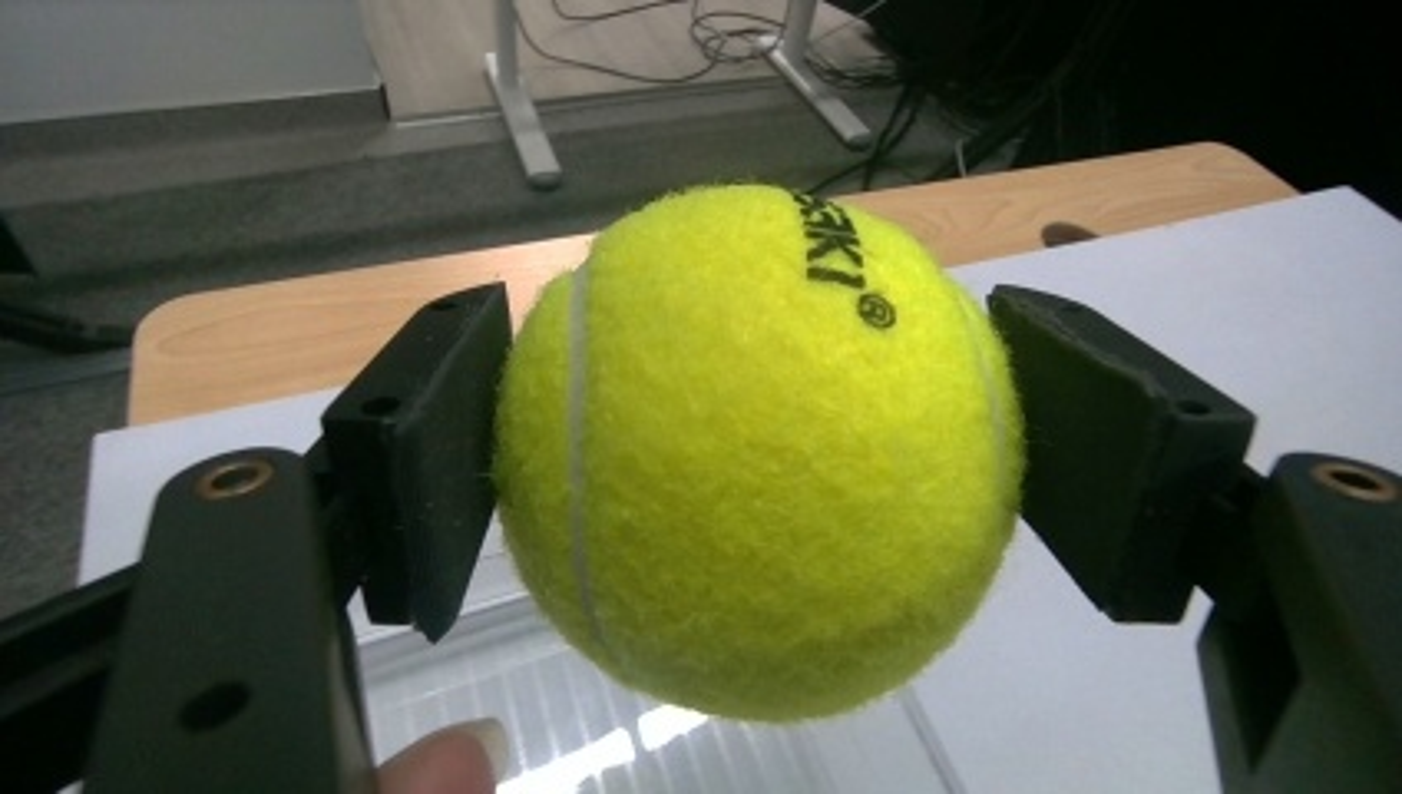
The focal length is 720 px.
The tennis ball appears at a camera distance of 7.5 cm.
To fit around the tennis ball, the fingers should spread 6.6 cm.
